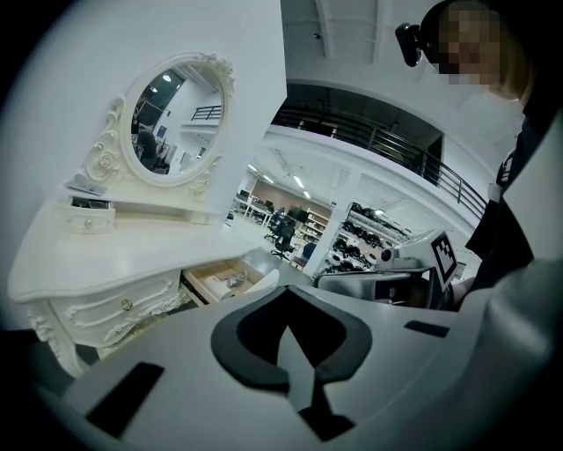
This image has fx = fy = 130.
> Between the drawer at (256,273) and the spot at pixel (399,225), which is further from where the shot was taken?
the spot at pixel (399,225)
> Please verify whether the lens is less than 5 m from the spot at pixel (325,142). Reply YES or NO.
YES
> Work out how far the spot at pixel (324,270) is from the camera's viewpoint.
approximately 2.28 m
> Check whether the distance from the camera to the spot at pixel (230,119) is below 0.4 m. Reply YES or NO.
NO
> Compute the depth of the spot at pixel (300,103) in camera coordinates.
approximately 3.67 m
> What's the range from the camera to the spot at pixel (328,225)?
approximately 2.61 m
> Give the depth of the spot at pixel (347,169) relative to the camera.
approximately 2.77 m
